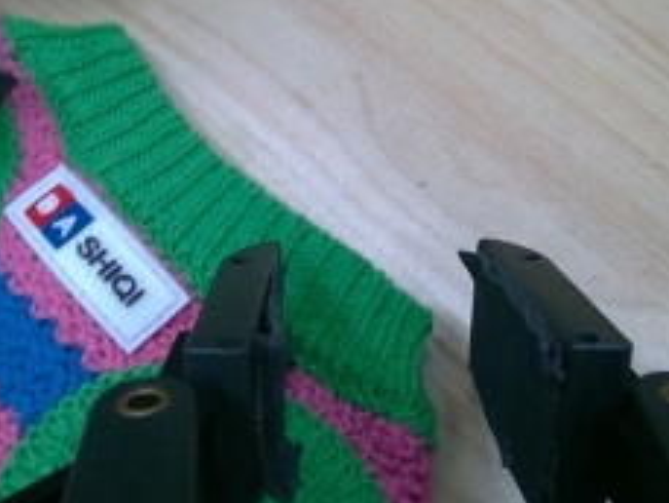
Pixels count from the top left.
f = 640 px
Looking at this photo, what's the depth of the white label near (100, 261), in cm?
10.3 cm
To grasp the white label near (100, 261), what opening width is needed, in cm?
1.2 cm
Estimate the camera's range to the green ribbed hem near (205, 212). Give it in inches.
4.3 in
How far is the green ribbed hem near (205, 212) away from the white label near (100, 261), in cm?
1.9 cm
